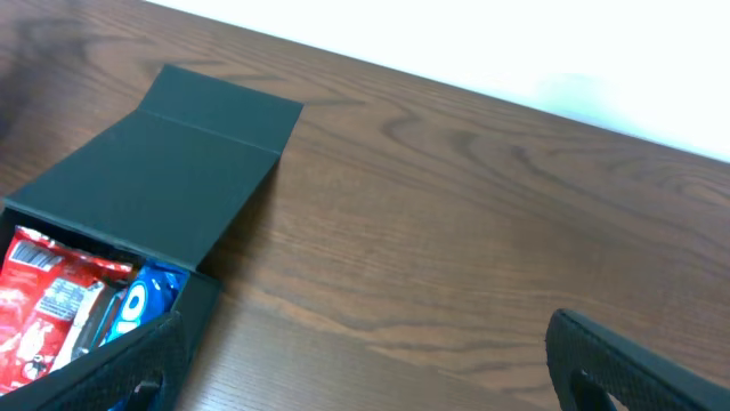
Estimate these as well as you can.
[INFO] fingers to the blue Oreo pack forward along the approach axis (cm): 19.3
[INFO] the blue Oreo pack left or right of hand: left
